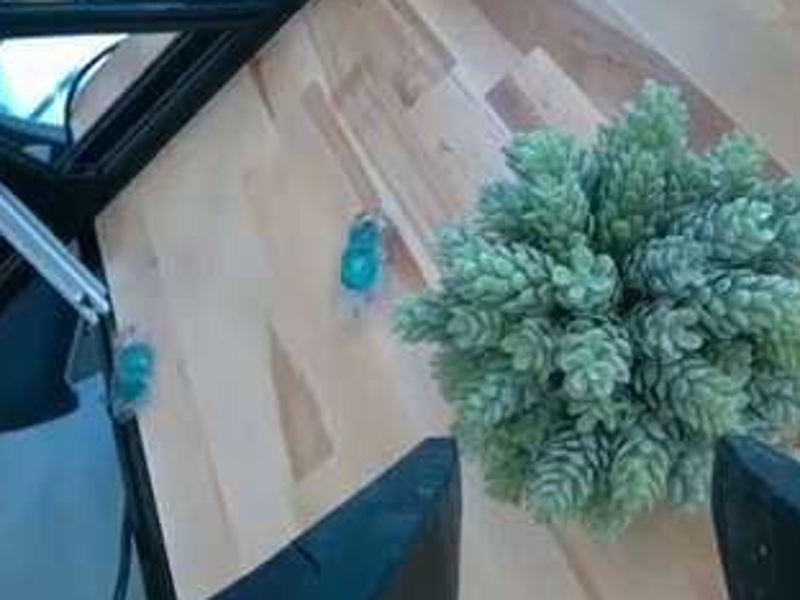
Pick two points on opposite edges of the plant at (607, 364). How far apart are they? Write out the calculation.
Actual span ≈ 14.6 cm
Opposite edges: (529, 508), (735, 133)
Apparent span = √((735 - 529)² + (508 - 133)²) = 428 px
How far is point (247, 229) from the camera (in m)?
0.573
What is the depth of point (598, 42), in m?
0.467
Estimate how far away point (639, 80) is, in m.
0.442
